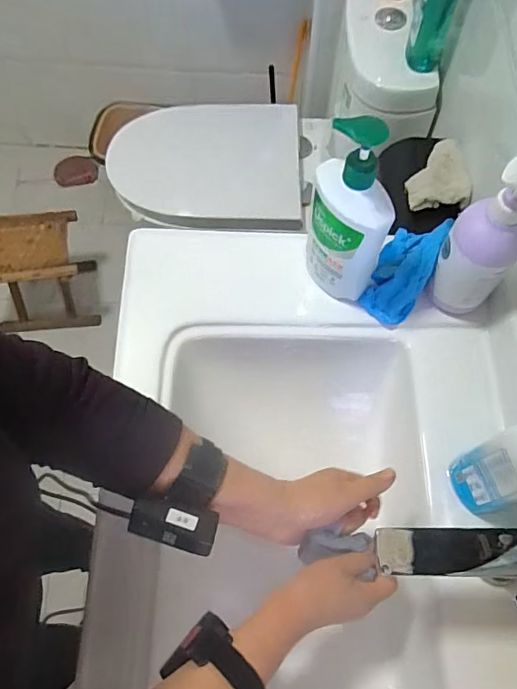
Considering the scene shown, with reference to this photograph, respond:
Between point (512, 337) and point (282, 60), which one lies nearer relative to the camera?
point (512, 337)

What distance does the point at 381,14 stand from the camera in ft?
3.180

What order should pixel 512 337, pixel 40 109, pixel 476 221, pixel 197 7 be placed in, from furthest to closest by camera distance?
pixel 40 109, pixel 197 7, pixel 512 337, pixel 476 221

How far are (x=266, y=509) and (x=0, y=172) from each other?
1774mm

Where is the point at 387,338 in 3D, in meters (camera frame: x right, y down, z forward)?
(0.161, 0.000, 0.594)

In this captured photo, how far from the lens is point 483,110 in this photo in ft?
2.833

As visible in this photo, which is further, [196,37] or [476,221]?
[196,37]

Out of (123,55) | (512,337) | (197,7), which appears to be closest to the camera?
(512,337)

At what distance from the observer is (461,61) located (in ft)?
2.958

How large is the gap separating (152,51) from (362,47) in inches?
30.19

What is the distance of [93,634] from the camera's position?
43.8 centimetres

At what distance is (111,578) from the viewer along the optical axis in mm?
477

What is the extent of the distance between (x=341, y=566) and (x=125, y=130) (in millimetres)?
1248

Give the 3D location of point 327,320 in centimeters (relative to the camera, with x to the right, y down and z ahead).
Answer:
(8.6, -2.1, 60.0)

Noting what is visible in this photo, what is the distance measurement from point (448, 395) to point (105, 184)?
1.505 meters

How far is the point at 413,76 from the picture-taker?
917 millimetres

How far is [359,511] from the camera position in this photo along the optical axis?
1.488 ft

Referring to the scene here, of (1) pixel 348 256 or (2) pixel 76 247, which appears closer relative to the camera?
(1) pixel 348 256

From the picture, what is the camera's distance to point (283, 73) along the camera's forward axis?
5.021ft

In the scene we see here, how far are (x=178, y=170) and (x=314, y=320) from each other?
95.5 cm

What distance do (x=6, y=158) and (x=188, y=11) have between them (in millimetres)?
802

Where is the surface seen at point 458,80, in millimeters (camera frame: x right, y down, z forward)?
(349, -438, 901)

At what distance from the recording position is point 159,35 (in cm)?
147.9
